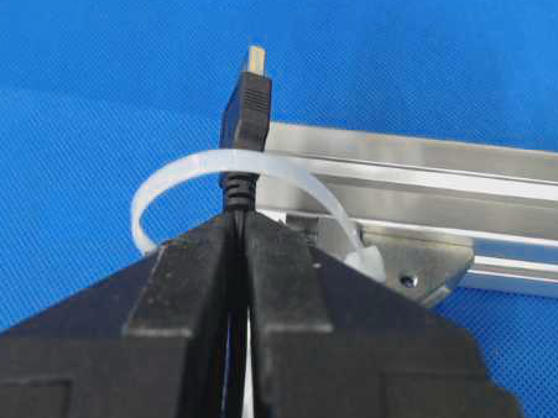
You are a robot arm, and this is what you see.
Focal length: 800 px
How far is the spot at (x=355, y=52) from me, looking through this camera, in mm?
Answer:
244 millimeters
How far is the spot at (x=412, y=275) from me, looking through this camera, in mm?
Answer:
185 millimeters
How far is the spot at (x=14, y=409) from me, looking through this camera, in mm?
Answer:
78 millimeters
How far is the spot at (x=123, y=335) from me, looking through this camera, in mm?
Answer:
92 millimeters
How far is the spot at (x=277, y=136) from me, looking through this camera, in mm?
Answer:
192 millimeters
